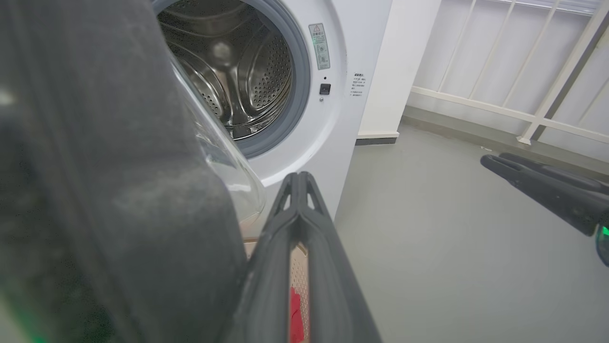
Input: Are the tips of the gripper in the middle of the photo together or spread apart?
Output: The tips are together.
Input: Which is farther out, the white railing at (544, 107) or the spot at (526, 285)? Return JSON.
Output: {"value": "white railing at (544, 107)"}
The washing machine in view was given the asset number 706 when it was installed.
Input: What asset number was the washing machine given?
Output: Its asset number is 706.
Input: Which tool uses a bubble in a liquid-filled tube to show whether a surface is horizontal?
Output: A spirit level does that.
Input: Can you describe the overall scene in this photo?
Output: A close-up view from a gripper shows its dark jaws in front of a white front-loading washing machine with a metal drum. A smooth grey floor stretches to the right, with a white railing along the far edge. A large, blurry dark shape fills the left side, and a bit of something red shows near the bottom.
